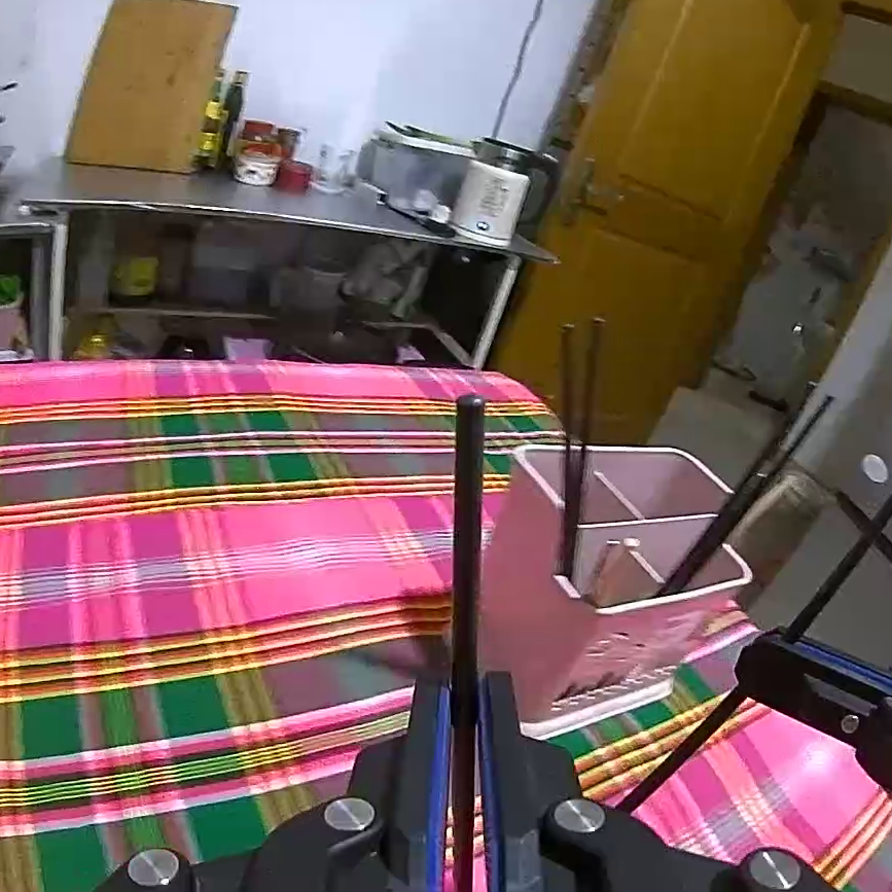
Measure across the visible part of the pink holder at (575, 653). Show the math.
True size ≈ 16.8 cm
Opposite edges: (613, 709), (618, 447)
Size in the image = √((618 − 613)² + (709 − 447)²) = 262 px
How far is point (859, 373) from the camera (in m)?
2.587
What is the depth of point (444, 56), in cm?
136.6
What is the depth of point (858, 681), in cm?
14.2
